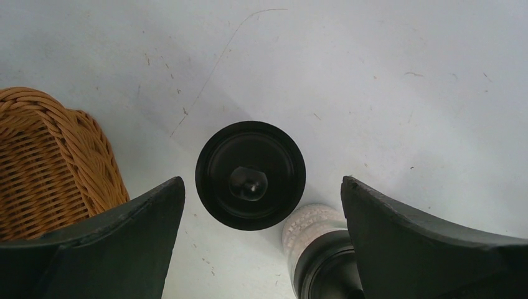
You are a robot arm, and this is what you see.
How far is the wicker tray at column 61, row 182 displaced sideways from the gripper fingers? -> Roughly 18.7 centimeters to the left for the wicker tray at column 61, row 182.
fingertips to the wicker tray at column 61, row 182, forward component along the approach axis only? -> About 5.2 centimeters.
